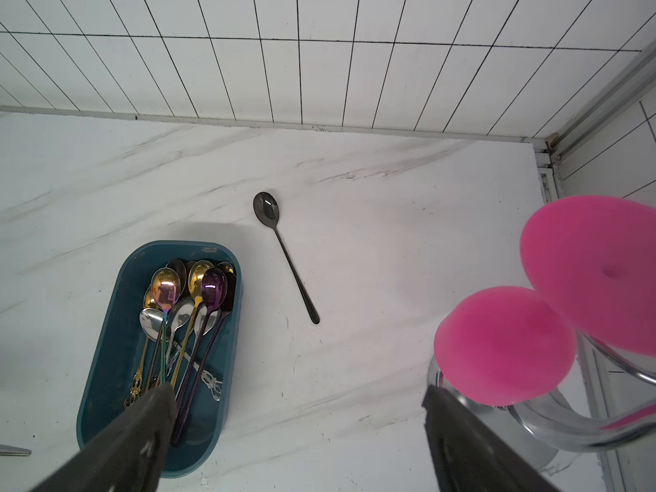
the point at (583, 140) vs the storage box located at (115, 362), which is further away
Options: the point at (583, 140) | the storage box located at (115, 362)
the point at (583, 140)

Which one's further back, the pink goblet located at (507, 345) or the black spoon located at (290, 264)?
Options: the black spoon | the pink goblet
the black spoon

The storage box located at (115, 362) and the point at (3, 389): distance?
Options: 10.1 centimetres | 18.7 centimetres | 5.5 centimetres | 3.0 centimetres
18.7 centimetres

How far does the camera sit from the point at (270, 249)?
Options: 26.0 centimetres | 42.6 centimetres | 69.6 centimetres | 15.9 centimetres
42.6 centimetres

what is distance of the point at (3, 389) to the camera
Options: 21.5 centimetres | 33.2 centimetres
33.2 centimetres

